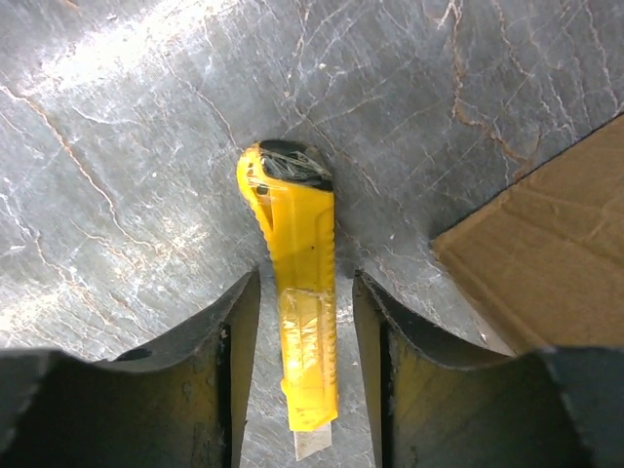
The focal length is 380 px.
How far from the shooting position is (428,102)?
0.134 meters

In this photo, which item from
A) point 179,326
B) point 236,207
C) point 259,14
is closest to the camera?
point 179,326

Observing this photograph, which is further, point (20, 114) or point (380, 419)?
point (20, 114)

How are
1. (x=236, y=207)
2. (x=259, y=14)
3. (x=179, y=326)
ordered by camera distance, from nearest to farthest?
(x=179, y=326) → (x=259, y=14) → (x=236, y=207)

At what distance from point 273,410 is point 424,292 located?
0.090m

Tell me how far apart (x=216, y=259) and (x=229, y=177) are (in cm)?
3.3

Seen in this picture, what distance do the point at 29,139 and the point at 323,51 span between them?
0.335 feet

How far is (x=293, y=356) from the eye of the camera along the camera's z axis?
152mm

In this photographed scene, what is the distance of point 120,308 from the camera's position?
0.152 metres

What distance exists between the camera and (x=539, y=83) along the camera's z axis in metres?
0.135

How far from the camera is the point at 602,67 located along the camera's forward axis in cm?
13.5

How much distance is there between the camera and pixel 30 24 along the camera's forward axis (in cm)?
11.4

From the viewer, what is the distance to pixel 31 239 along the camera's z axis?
13.8 centimetres

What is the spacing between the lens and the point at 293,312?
0.474 feet

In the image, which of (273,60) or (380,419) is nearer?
(380,419)

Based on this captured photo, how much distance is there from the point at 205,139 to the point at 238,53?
30 mm

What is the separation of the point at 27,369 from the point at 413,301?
14.8 centimetres

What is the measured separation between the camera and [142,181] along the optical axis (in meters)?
0.134

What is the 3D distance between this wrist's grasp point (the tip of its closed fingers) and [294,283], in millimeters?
10

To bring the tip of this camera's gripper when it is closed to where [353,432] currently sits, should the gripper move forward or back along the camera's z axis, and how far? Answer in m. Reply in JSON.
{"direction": "forward", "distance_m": 0.040}

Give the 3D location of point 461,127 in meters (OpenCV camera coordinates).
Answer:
(0.055, -0.039, 0.138)

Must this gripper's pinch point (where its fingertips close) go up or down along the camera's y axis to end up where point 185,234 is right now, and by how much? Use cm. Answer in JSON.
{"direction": "up", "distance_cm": 1.8}

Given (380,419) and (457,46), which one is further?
(457,46)

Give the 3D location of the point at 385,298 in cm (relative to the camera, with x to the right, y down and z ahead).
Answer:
(2.2, 1.9, 11.2)

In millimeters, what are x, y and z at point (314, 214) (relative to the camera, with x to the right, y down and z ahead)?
(1, -7, 129)

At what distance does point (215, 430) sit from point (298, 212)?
0.070 meters

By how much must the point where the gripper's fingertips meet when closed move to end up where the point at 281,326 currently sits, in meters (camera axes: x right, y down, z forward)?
(-0.009, 0.018, 0.000)
